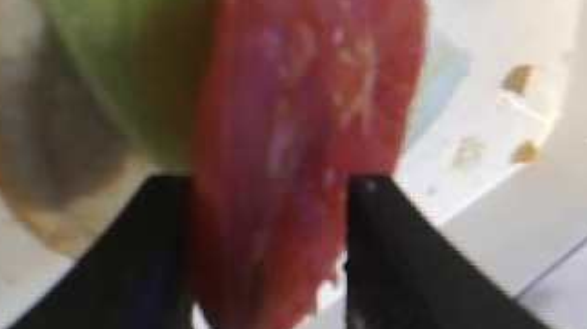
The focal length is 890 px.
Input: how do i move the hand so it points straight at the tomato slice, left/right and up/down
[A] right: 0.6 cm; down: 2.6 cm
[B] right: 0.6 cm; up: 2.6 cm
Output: [B] right: 0.6 cm; up: 2.6 cm
